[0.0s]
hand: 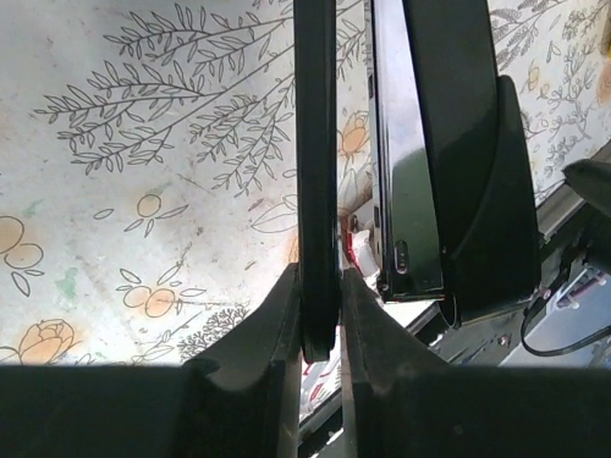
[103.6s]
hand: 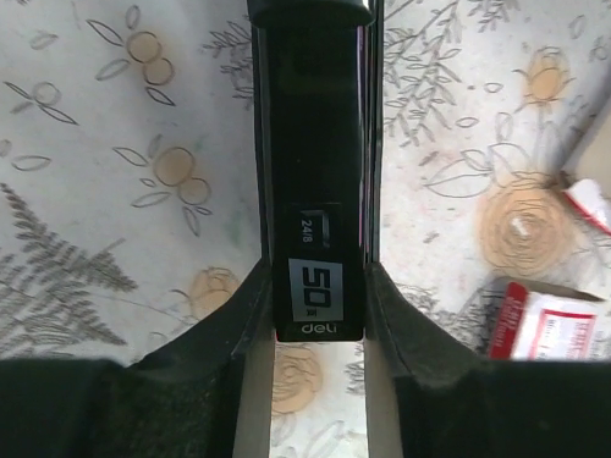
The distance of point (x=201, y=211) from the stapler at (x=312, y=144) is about 5.8 centimeters.
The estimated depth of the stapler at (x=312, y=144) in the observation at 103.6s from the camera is 11.2 centimeters.
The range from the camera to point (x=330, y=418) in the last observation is 17.6 centimeters.
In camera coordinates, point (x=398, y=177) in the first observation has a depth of 12.1 centimeters.
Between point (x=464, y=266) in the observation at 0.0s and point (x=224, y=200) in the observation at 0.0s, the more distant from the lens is point (x=224, y=200) in the observation at 0.0s.
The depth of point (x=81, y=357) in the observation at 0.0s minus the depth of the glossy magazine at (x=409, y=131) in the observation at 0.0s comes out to 5.8 centimeters.
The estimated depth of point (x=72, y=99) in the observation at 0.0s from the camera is 13.6 centimeters.
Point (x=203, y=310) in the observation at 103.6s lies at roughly 16.2 centimeters from the camera.
